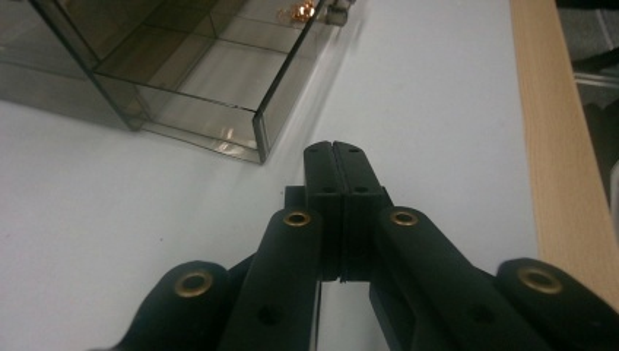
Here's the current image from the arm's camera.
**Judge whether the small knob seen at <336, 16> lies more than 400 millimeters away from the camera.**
no

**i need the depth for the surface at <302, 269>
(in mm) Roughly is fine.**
56 millimeters

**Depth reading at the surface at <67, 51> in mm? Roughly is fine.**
121 millimeters

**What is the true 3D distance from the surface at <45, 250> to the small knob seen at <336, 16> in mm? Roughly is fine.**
184 millimeters

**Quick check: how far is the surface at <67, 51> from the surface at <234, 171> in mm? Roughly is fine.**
79 millimeters

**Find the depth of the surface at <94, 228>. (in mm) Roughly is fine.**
137 millimeters

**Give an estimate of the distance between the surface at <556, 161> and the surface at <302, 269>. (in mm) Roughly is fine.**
171 millimeters

